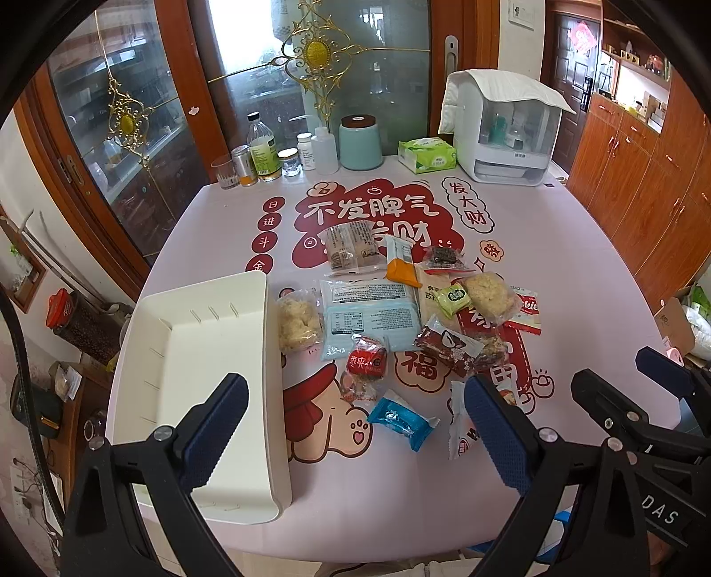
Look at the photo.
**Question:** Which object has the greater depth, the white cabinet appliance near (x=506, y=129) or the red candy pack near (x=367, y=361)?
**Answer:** the white cabinet appliance

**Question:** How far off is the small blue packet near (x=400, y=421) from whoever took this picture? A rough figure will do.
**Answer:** 295 mm

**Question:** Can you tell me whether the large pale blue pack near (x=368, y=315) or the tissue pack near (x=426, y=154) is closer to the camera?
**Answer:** the large pale blue pack

